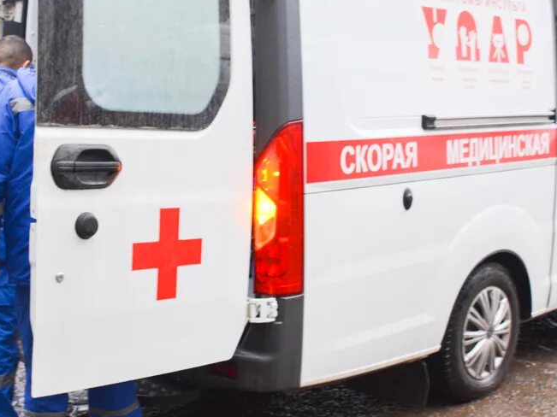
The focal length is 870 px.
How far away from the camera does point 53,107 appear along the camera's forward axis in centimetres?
272

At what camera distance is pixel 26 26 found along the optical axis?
4.62m

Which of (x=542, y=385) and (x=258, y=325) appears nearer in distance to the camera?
(x=258, y=325)

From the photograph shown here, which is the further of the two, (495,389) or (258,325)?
(495,389)

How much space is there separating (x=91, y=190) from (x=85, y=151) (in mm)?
130

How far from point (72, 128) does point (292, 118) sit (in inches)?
34.3

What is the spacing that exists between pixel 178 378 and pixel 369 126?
4.20 ft

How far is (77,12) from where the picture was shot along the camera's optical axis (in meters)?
2.77

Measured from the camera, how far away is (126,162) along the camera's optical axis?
2.87 meters

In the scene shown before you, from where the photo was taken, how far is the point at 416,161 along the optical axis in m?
3.83

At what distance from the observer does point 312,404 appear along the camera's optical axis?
4.50m

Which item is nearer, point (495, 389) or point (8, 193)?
point (8, 193)

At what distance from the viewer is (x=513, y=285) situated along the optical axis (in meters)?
4.59

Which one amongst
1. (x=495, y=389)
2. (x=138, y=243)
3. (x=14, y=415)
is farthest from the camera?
(x=495, y=389)

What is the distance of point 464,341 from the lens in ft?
14.2

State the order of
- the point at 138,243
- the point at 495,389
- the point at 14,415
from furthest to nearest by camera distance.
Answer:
1. the point at 495,389
2. the point at 14,415
3. the point at 138,243

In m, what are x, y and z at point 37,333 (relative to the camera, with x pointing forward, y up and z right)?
(2.74, -0.40, -0.76)

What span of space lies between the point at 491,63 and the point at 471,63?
17cm

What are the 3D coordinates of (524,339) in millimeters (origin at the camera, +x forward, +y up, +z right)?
(5807, -841, 1576)

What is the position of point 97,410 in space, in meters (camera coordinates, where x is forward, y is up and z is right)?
(3.36, -0.78, -0.70)

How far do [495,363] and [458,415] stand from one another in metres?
0.38

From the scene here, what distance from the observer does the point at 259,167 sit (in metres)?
3.29

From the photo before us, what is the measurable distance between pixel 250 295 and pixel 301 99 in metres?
0.76
